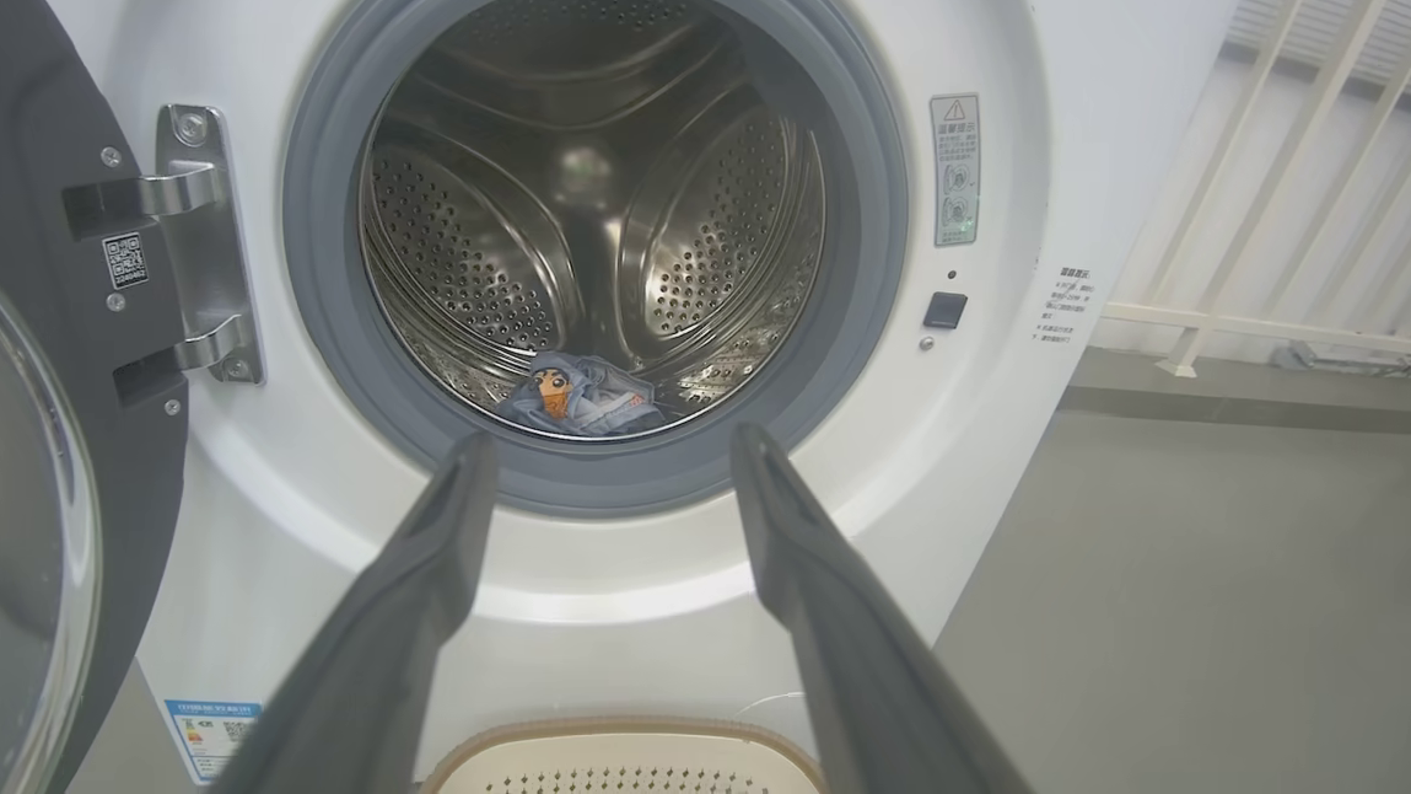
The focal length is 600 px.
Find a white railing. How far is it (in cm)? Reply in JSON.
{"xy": [1196, 275], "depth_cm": 132.4}
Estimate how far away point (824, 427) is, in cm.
39.6
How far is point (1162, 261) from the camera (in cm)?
132.2
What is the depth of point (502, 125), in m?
0.610
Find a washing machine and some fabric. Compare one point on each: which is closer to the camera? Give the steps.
Washing machine: pixel (333, 156), depth ≈ 28.2 cm
Fabric: pixel (579, 396), depth ≈ 46.2 cm
Compare the depths: 28.2 < 46.2
Answer: washing machine
